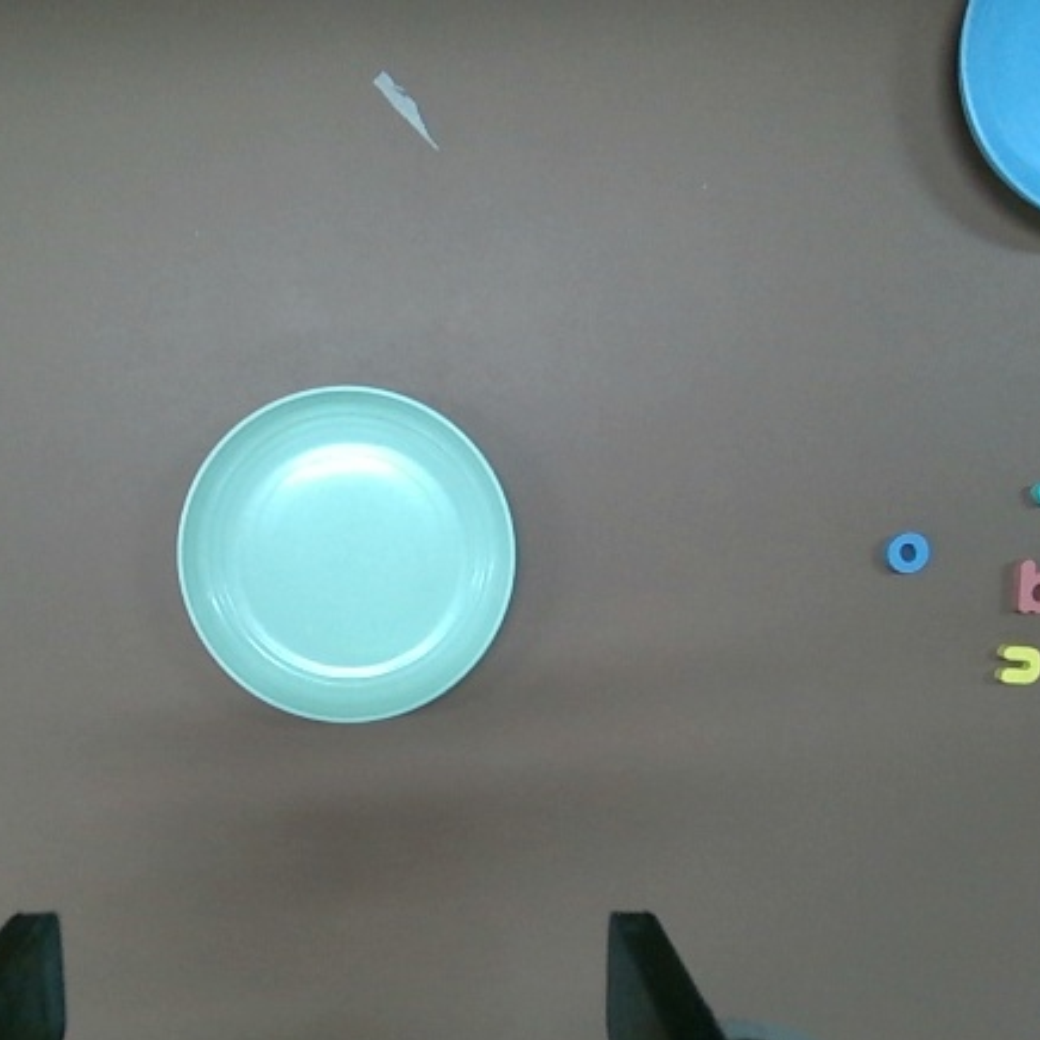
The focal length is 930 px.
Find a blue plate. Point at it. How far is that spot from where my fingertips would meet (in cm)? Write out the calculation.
Where the fingertips would meet: pixel (338, 932), depth ≈ 16.4 cm
Blue plate: pixel (344, 537), depth ≈ 55.9 cm
Forward = object depth − fingertip depth = 55.9 − 16.4 = 39.5 cm
Right of the fingertips ≈ -2.1 cm
Down from the fingertips ≈ -8.9 cm
Total distance = √(forward² + right² + down²) = √(39.5² + (-2.1)² + (-8.9)²) = 40.5 cm
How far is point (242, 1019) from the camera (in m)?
0.60
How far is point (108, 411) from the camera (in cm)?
55.9
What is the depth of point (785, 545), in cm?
56.4
